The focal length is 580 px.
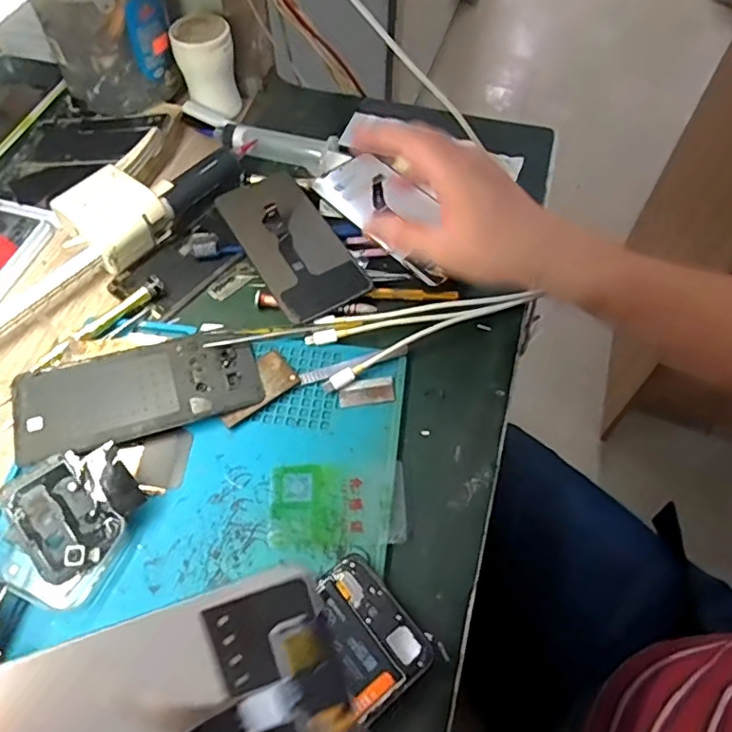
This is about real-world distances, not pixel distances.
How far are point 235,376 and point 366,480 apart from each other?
4.76 inches

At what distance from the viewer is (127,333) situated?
436mm

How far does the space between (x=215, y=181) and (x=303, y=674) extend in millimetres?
437

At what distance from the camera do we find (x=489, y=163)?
0.355 m

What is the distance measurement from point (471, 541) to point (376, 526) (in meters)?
0.059

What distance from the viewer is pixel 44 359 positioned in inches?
16.23

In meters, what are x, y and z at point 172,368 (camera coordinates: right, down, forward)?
(-0.139, 0.002, 0.419)

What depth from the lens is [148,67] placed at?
534 mm

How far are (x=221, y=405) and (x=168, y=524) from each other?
3.30 inches

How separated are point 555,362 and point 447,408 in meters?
0.874

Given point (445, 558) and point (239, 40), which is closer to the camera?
point (445, 558)

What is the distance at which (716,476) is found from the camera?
3.723 feet

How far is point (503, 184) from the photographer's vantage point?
1.165 feet

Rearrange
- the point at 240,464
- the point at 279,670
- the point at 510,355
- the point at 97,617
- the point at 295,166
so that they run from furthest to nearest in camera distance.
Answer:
the point at 295,166 > the point at 510,355 > the point at 240,464 > the point at 97,617 > the point at 279,670

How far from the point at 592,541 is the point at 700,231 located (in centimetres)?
78.1

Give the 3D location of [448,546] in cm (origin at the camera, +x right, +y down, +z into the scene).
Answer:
(5.0, 11.0, 35.9)

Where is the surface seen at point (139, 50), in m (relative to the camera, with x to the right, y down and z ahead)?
(-0.205, -0.285, 0.519)

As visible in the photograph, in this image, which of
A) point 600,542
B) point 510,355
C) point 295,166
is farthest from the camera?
point 600,542

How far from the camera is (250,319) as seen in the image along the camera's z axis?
0.452 meters

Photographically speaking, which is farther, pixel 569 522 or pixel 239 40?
pixel 569 522

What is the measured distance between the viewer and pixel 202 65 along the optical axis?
1.742 feet

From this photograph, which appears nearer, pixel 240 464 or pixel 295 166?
pixel 240 464

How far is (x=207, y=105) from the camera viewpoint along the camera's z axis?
0.564 m
